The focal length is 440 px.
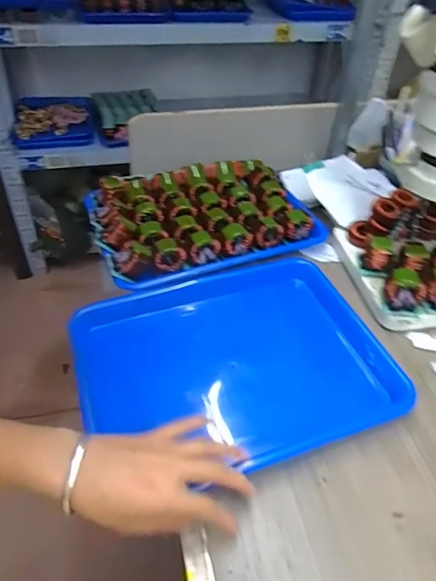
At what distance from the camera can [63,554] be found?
1.13m

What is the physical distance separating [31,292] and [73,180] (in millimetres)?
463

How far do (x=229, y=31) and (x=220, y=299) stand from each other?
1.05 m

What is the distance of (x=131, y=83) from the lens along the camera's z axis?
1.61 m

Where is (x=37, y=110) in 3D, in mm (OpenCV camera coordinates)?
(-661, -664, 1566)

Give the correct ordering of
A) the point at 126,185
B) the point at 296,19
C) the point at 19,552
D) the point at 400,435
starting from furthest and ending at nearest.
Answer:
1. the point at 296,19
2. the point at 19,552
3. the point at 126,185
4. the point at 400,435

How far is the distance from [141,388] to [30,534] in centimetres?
82.6

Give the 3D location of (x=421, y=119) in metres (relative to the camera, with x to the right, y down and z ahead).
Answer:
(0.224, -0.188, 0.464)

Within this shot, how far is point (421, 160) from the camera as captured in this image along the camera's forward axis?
50.6cm

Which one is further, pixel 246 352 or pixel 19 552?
pixel 19 552

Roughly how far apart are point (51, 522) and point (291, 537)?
962mm

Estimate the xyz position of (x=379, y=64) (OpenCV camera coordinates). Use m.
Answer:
(0.544, -0.763, 1.409)

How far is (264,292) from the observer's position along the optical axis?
2.010 feet

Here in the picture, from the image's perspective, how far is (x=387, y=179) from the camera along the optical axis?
0.81m

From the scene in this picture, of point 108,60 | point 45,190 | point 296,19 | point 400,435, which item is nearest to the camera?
point 400,435

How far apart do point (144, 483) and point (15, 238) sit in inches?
62.81

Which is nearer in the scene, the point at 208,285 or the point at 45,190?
the point at 208,285

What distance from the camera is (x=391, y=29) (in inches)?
51.35

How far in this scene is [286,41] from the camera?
4.379ft

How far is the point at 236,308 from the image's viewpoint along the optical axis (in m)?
0.61

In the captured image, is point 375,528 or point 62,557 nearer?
point 375,528

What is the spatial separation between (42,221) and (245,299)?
122.8 cm

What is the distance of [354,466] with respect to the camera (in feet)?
1.46
